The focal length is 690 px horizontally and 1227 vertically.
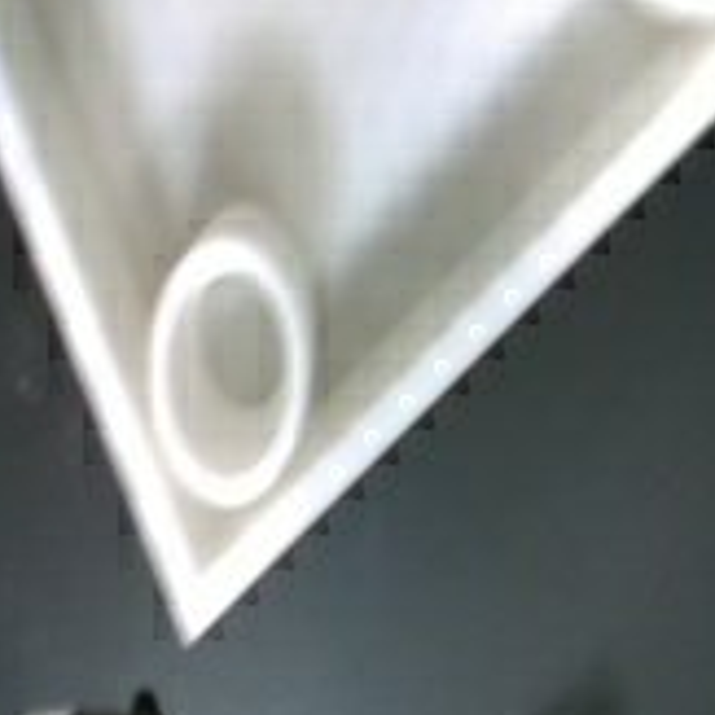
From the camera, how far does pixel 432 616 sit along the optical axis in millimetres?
189

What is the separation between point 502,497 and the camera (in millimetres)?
185

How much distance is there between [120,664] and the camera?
188mm

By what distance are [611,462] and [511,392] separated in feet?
0.10

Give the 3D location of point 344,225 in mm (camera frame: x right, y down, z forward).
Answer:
(-3, -18, 174)

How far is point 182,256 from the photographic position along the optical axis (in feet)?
0.57

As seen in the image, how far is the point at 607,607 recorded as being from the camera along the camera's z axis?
19.0 cm

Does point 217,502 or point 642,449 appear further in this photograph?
point 642,449

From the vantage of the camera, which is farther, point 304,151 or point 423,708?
point 423,708

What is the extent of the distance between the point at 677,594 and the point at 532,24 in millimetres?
99

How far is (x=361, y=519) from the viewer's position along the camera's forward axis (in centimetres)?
18.4

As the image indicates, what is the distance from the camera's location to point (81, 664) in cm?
18.8

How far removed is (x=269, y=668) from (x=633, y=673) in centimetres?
10.3

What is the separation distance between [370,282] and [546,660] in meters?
0.08

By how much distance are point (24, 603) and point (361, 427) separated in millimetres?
95

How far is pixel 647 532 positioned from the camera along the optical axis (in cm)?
18.7

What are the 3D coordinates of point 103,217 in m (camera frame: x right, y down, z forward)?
(-0.061, -0.019, 0.171)

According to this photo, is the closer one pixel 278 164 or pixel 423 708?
pixel 278 164

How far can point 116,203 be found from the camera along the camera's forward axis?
0.17 meters

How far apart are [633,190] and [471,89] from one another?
0.04 meters

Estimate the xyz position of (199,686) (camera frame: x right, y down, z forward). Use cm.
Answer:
(-4.2, 5.0, 19.0)
